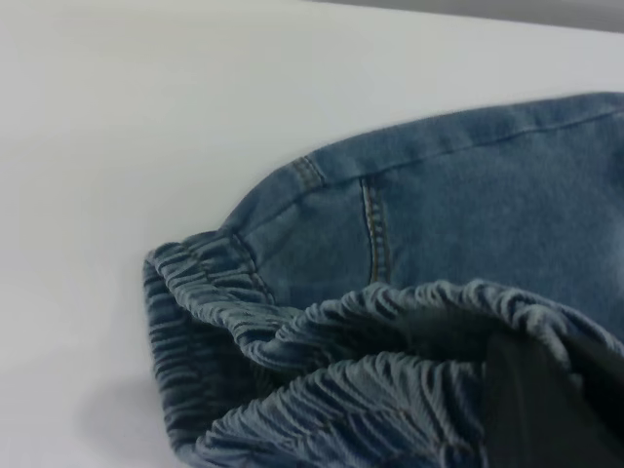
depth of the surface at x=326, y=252 31.6 centimeters
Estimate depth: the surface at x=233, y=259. 30.2 centimeters
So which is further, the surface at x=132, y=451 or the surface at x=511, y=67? the surface at x=511, y=67
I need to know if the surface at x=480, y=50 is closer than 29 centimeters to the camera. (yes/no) no
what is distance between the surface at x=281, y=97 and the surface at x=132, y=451 20.3 centimeters
